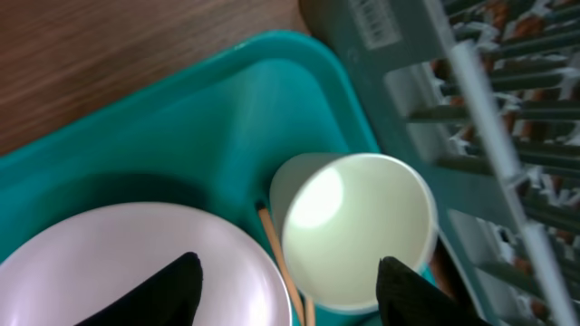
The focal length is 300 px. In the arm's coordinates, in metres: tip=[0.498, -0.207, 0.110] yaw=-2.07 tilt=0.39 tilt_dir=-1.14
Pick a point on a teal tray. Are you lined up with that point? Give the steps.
Teal tray: at (188, 145)
Where the gripper would land: (250, 187)
Offset right in the picture ≈ -0.040 m
Offset up in the picture ≈ 0.031 m
Picture right, in the arm's axes = (cos(yaw), sin(yaw)) = (cos(-2.07), sin(-2.07)) = (-0.479, -0.878)
Picture up, in the arm's axes = (-sin(yaw), cos(yaw)) = (0.878, -0.479)
Move = offset right × picture right + offset up × picture up = -0.040 × (-0.479, -0.878) + 0.031 × (0.878, -0.479) = (0.046, 0.020) m
New position = tip + move = (0.498, -0.207) + (0.046, 0.020) = (0.544, -0.187) m
Length of the move = √(0.046² + 0.020²) = 0.050 m
Lined up (within 0.02 m)? 0.050 ≥ 0.02, so no
